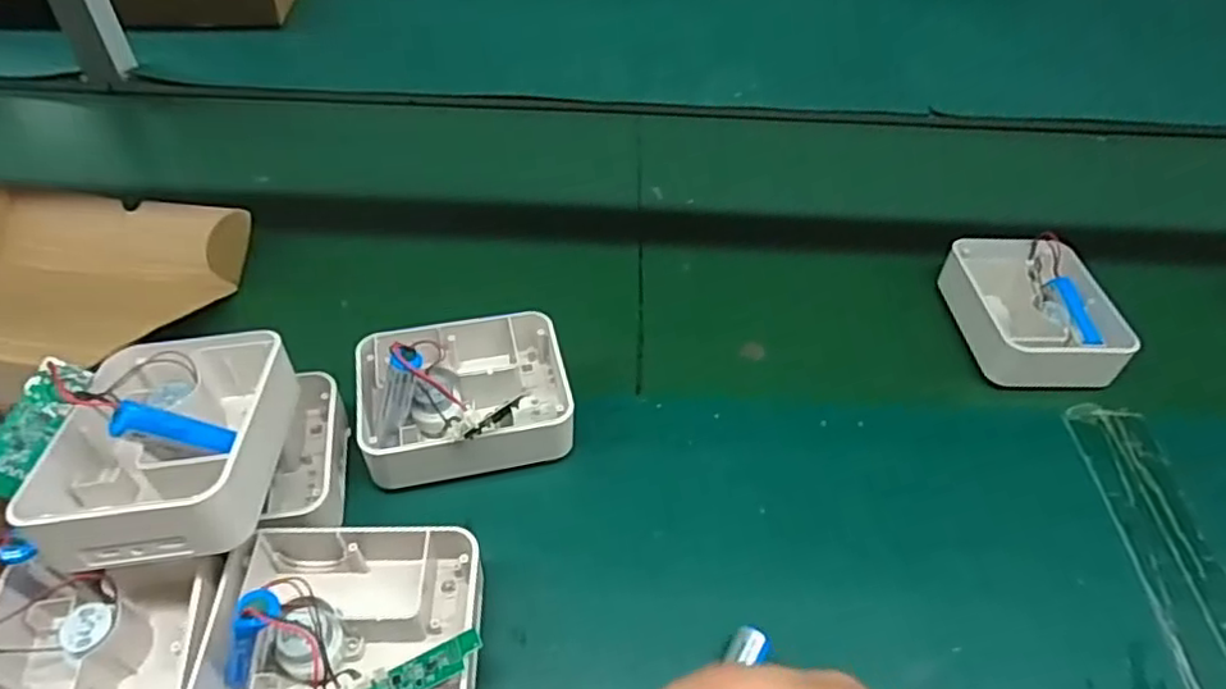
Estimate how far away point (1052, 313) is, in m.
0.553
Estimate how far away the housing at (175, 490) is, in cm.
38.6
